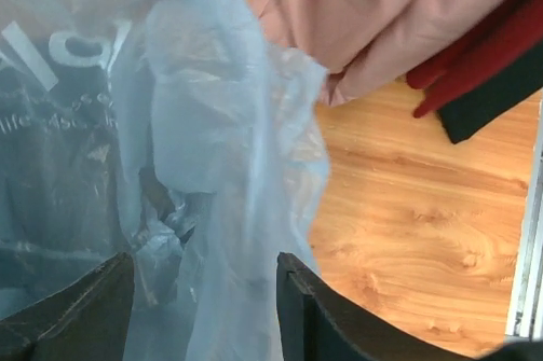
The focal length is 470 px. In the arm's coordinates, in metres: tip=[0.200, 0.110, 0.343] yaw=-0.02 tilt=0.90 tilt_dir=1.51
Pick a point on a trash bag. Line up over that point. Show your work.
Trash bag: pixel (40, 105)
Going straight down, the gripper lands at: (200, 230)
Error right in the picture ≈ -0.117 m
Error up in the picture ≈ 0.095 m
Picture right, in the arm's axes = (cos(yaw), sin(yaw)) = (cos(-0.02), sin(-0.02)) = (1.000, -0.020)
Picture up, in the arm's axes = (-sin(yaw), cos(yaw)) = (0.020, 1.000)
Move = error right × picture right + error up × picture up = -0.117 × (1.000, -0.020) + 0.095 × (0.020, 1.000) = (-0.115, 0.097) m
Target = tip + move = (0.200, 0.110) + (-0.115, 0.097) = (0.085, 0.207) m
Length of the move = √((-0.115)² + 0.097²) = 0.150 m
Lined up already (within 0.02 m)? 0.150 ≥ 0.02, so no
